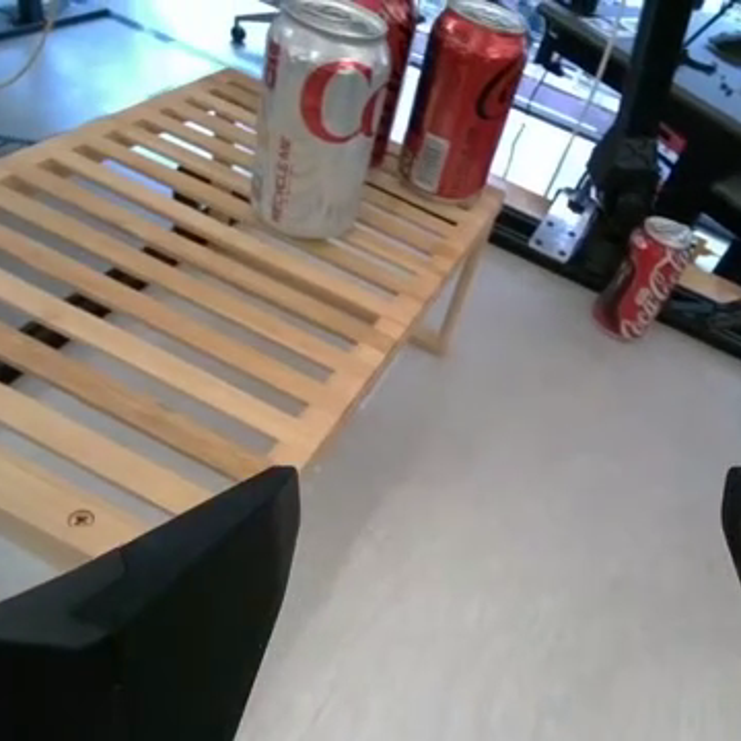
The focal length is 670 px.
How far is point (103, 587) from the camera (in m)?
0.065
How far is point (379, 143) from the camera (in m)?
0.456
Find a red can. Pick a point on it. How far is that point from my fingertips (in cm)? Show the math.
Where the fingertips would meet: pixel (508, 493), depth ≈ 11.0 cm
Red can: pixel (630, 301), depth ≈ 69.4 cm
Forward = object depth − fingertip depth = 69.4 − 11.0 = 58.4 cm
Right of the fingertips ≈ 18.2 cm
Down from the fingertips ≈ -9.7 cm
Straight-line distance = √(forward² + right² + down²) = √(58.4² + 18.2² + (-9.7)²) = 61.9 cm
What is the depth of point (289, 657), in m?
0.396
